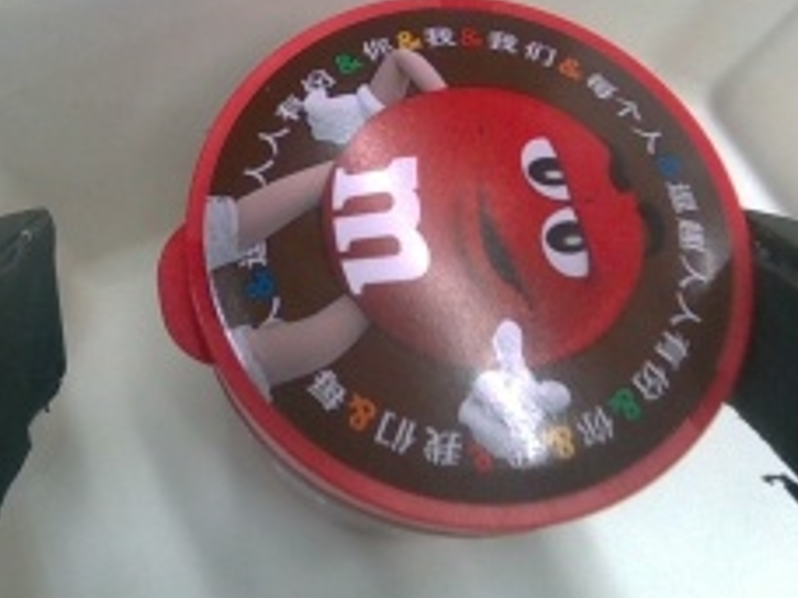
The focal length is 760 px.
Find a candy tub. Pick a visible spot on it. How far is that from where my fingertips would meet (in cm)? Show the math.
Where the fingertips would meet: pixel (377, 246), depth ≈ 11.2 cm
Candy tub: pixel (467, 264), depth ≈ 8.2 cm
Forward = object depth - fingertip depth = 8.2 - 11.2 = -3.0 cm
Right of the fingertips ≈ 0.7 cm
Down from the fingertips ≈ 0.0 cm
Distance = sqrt(forward^2 + right^2 + down^2) = sqrt((-3.0)^2 + 0.7^2 + 0.0^2) = 3.1 cm
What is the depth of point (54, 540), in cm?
13.6
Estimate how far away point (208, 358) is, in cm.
8.3
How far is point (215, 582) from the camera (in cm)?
13.5
